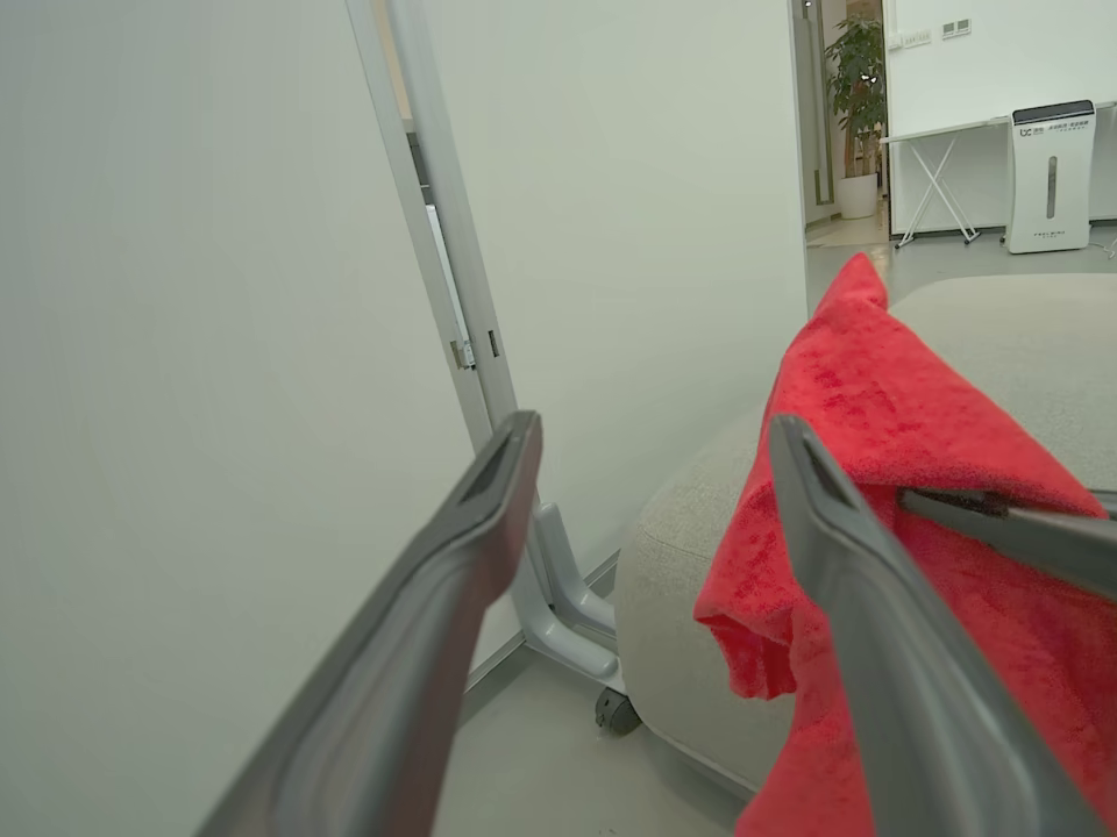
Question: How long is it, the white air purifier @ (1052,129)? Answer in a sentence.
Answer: The longest side of the white air purifier @ (1052,129) is approximately 0.63 meters.

